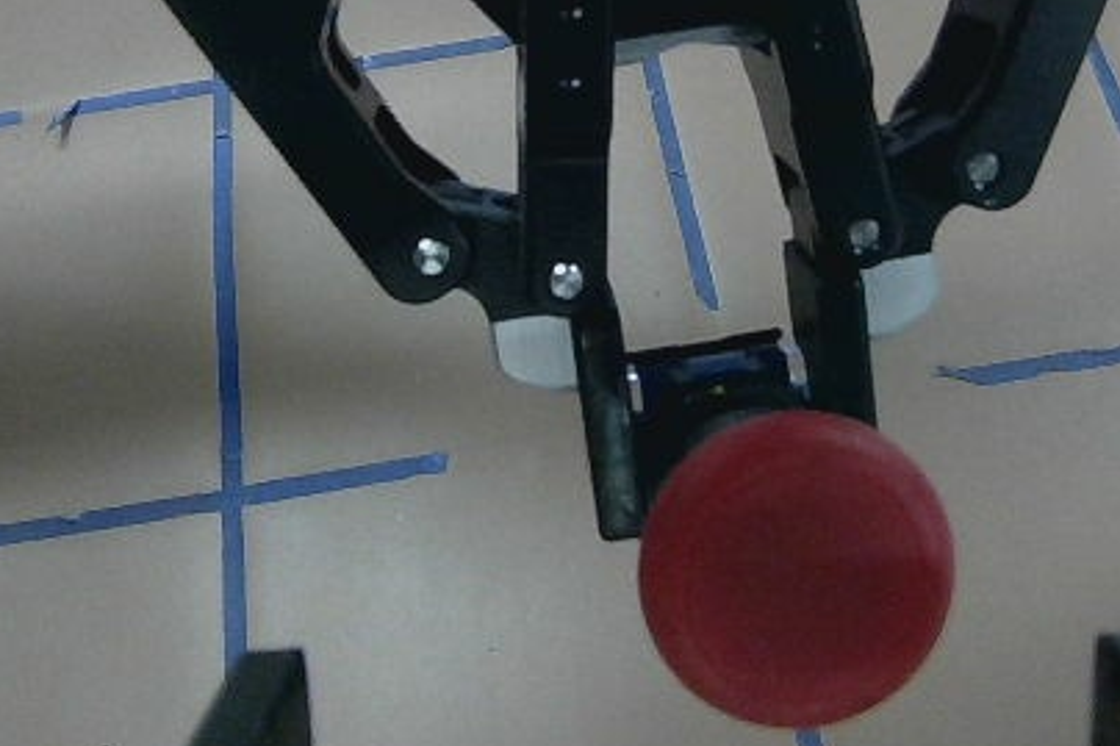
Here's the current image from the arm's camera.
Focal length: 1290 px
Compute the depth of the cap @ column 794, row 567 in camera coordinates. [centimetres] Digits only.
16.3
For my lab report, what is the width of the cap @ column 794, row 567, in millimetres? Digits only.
40
